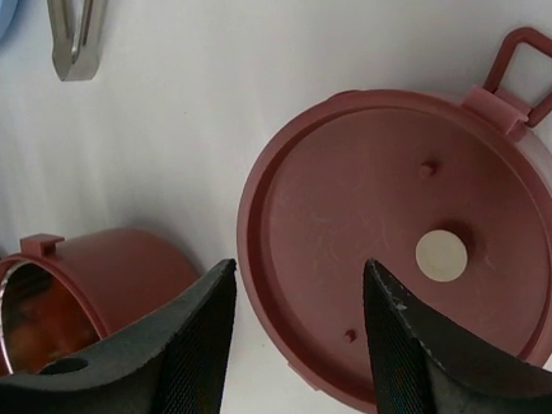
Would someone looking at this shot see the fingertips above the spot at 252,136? no
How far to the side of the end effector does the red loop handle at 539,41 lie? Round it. right by 11 cm
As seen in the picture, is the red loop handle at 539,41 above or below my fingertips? above
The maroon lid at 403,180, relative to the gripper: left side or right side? right
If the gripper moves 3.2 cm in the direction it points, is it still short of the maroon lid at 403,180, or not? yes
